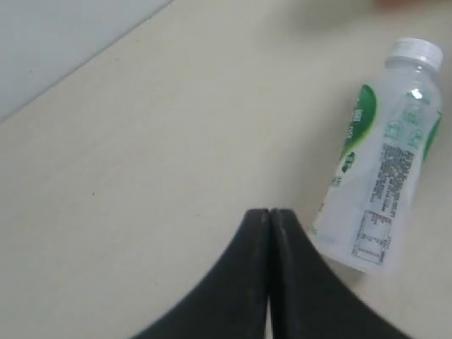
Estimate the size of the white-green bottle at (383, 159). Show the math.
Physical span ≈ 17.4 cm
Opposite edges: (346, 265), (426, 40)
Span in pixels = √((426 − 346)² + (265 − 40)²) = 239 px
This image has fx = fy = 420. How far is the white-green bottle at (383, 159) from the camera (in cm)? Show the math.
Distance = focal length × physical span ÷ span in pixels = 420 × 17.4 ÷ 239 = 30.6 cm
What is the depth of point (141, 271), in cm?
38.8
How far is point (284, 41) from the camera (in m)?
0.409
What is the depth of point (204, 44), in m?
0.438
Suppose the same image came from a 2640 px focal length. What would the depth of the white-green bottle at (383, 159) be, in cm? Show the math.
Distance = focal length × physical span ÷ span in pixels = 2640 × 17.4 ÷ 239 = 192.2 cm
